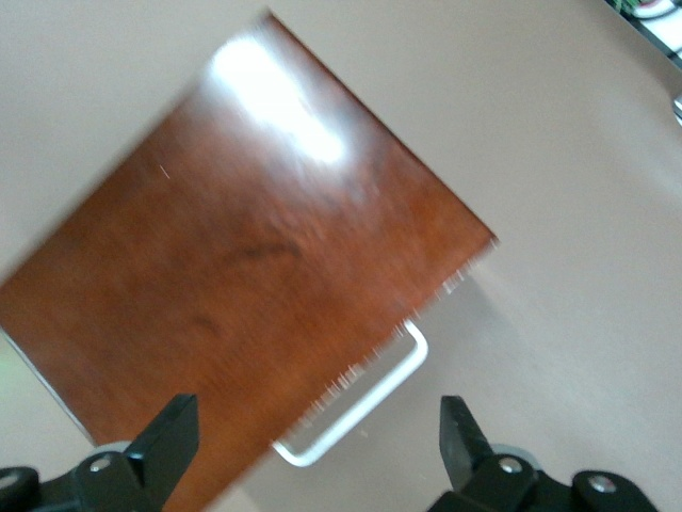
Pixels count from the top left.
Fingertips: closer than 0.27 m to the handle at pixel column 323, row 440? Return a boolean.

False

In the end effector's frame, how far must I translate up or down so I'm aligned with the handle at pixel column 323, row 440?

0.192 m down

